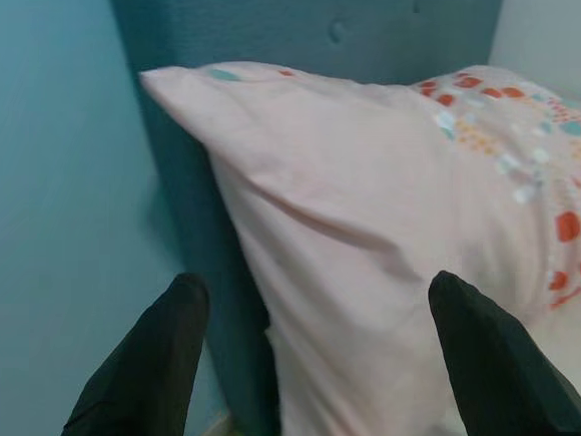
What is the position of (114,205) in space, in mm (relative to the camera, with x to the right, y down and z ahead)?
(-191, -13, 443)

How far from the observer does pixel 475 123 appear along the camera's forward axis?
464 millimetres

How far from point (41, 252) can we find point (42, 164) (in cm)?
8.9

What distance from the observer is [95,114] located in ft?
1.28

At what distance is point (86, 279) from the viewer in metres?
0.45

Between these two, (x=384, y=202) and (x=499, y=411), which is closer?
(x=499, y=411)

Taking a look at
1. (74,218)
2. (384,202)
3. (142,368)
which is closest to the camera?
(142,368)

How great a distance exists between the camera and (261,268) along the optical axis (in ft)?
1.15

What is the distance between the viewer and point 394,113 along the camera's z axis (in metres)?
0.40

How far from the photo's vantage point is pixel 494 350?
7.7cm

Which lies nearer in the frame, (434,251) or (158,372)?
(158,372)

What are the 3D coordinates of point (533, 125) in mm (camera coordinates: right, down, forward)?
(294, -112, 496)

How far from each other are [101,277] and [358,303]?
0.31 metres

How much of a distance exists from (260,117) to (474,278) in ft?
0.77

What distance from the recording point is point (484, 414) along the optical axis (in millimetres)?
78

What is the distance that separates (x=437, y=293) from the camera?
0.348 feet

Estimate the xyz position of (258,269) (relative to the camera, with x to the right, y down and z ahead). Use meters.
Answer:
(-0.028, 0.045, 0.356)

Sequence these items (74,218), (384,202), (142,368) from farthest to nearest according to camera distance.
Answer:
(74,218) > (384,202) > (142,368)

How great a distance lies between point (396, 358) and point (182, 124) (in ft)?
0.78

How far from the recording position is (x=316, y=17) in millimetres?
454

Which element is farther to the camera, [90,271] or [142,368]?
[90,271]

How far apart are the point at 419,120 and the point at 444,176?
0.07 m

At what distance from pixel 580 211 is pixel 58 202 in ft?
1.80
